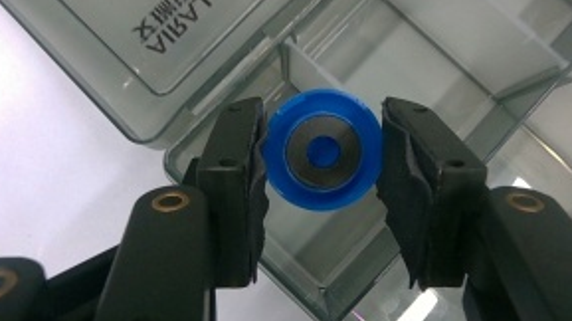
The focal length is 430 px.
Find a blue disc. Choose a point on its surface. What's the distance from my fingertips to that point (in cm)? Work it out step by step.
Where the fingertips would meet: at (314, 134), depth: about 10.8 cm
Blue disc: at (321, 149), depth: about 9.7 cm
Ahead = object depth - fingertip depth = 9.7 - 10.8 = -1.1 cm
Right of the fingertips: about 0.1 cm
Down from the fingertips: about 0.4 cm
Straight-line distance = sqrt(ahead^2 + right^2 + down^2) = sqrt((-1.1)^2 + 0.1^2 + 0.4^2) = 1.2 cm
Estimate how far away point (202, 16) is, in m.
0.144
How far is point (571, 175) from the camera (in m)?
0.158
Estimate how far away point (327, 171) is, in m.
0.097
